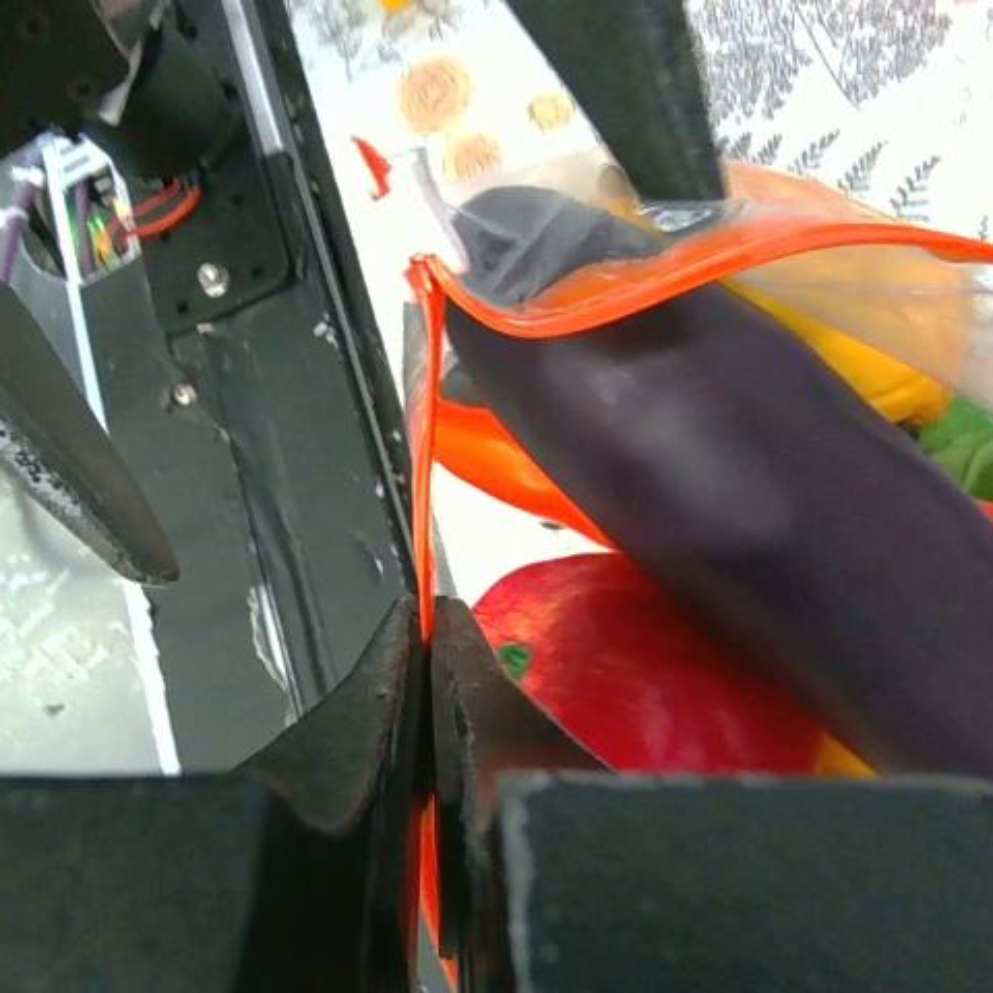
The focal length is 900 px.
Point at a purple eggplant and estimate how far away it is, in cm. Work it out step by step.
Position in the image: (793, 516)
Edges: (820, 714), (991, 523)
Apparent span = √((991 - 820)² + (714 - 523)²) = 256 px
Real span ≈ 3.7 cm
Distance = focal length × real span / apparent span = 900 × 3.7 / 256 = 13.0 cm
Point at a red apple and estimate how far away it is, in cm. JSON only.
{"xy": [615, 673], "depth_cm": 14.8}
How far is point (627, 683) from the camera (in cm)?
14.6
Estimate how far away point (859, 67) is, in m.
0.345
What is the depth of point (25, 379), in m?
0.124
